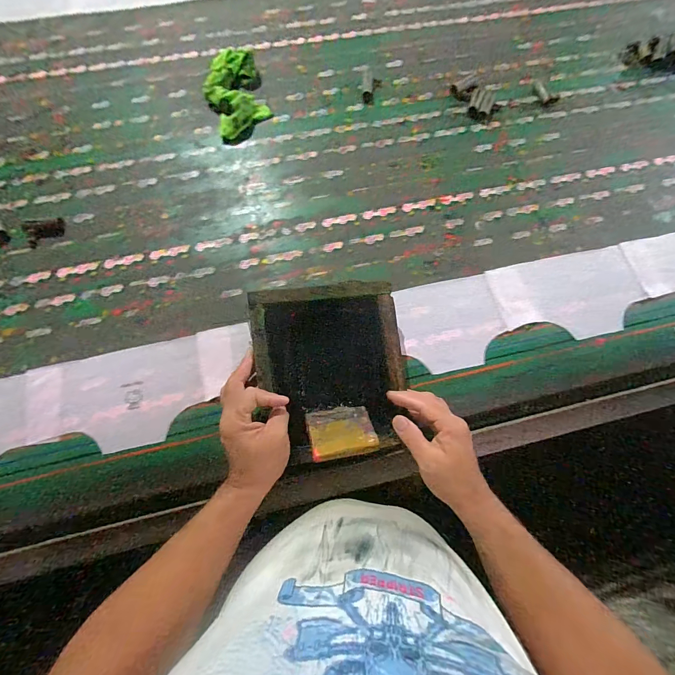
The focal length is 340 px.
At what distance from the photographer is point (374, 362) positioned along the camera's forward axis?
501 mm

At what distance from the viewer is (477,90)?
2.327ft

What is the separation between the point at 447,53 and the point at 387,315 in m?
0.678

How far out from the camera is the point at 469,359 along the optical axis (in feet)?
1.802

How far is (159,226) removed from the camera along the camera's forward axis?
60.5 cm

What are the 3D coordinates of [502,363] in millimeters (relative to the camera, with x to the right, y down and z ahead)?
(267, 41, 549)

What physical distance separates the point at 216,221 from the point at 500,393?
0.571 meters

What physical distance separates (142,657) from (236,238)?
55.2 centimetres

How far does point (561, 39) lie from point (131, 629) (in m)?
1.287

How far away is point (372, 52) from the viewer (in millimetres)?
749

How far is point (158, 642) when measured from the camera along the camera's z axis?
31.8 centimetres

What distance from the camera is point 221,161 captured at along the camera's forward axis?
0.654m

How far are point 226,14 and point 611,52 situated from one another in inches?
35.45

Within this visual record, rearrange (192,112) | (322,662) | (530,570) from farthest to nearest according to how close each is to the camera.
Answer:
(192,112), (530,570), (322,662)

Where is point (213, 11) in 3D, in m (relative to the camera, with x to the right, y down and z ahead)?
(-0.283, -0.744, 0.774)

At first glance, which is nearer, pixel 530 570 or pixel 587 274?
pixel 530 570

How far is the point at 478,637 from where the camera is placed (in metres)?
0.266

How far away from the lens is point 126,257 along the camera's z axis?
23.16 inches

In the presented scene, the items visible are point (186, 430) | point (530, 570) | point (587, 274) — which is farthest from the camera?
point (587, 274)

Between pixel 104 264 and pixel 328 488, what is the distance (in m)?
0.529

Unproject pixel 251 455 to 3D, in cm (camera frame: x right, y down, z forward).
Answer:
(-10.1, 13.7, 39.6)

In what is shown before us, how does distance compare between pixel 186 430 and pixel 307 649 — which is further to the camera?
pixel 186 430

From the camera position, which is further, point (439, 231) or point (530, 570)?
point (439, 231)
